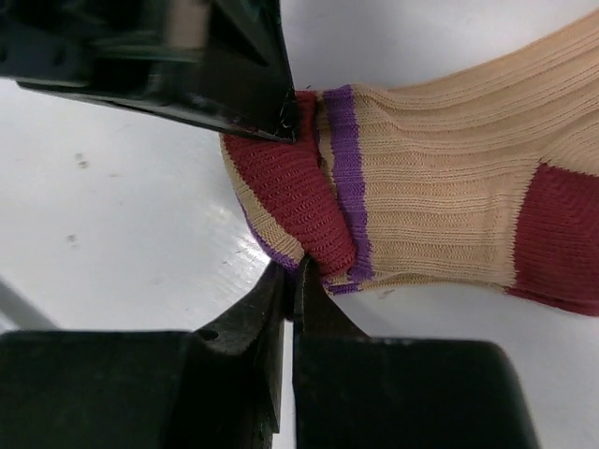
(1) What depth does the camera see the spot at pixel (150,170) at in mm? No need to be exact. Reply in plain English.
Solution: About 179 millimetres from the camera.
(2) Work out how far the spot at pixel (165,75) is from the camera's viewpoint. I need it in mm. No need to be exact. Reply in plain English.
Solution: Roughly 68 millimetres.
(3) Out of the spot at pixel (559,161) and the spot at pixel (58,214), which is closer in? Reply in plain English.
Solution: Should be the spot at pixel (559,161).
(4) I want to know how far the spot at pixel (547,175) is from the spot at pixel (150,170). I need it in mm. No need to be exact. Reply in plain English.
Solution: Around 169 millimetres, point to point.
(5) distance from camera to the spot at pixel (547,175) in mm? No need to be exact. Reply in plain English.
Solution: The depth is 127 millimetres.
